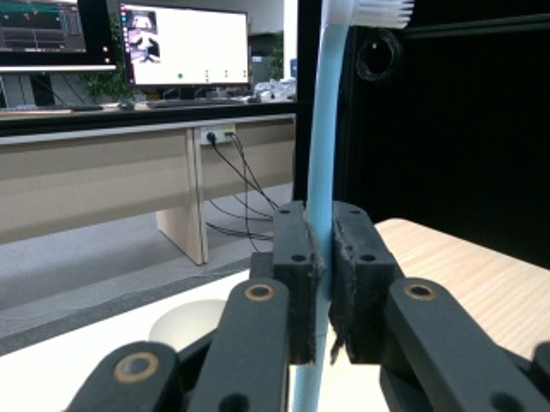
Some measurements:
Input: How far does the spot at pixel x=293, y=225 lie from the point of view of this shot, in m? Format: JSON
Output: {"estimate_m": 0.104}
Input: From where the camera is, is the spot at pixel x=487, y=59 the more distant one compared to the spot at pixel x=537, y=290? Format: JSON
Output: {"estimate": true}
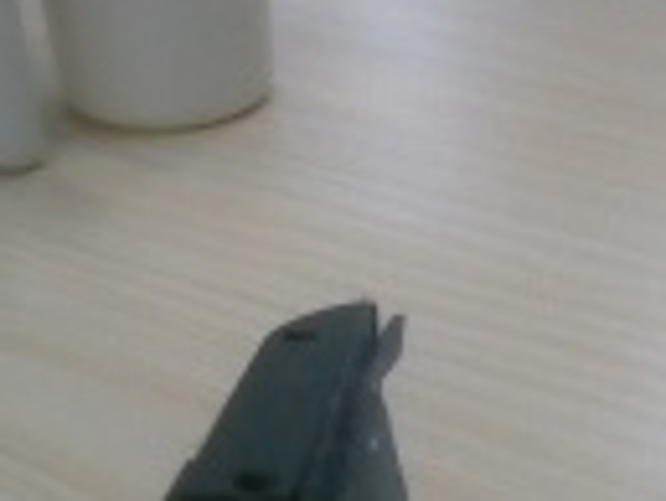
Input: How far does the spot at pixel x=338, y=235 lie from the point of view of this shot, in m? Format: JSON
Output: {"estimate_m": 0.311}
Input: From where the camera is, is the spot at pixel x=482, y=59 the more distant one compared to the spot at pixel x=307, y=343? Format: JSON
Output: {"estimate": true}
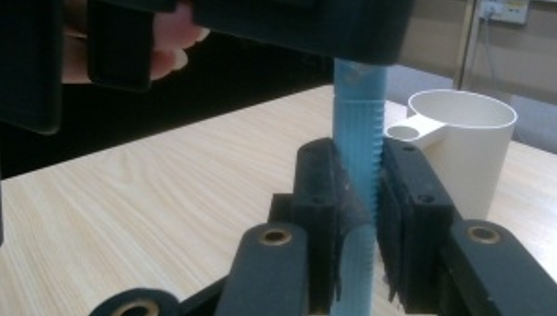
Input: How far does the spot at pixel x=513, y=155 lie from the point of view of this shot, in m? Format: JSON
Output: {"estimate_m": 0.414}
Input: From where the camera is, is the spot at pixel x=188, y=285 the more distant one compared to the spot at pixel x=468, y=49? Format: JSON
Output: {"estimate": false}
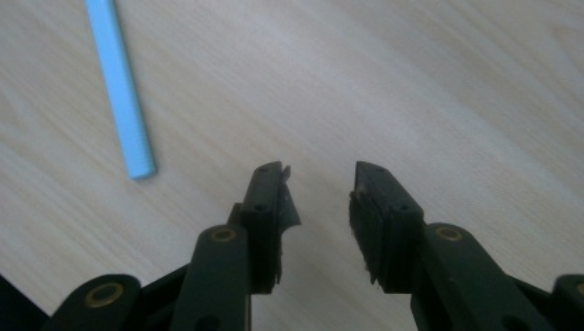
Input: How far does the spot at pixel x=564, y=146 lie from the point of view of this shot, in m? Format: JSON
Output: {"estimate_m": 0.141}
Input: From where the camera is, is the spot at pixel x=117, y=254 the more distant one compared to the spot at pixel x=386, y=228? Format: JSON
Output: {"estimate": true}
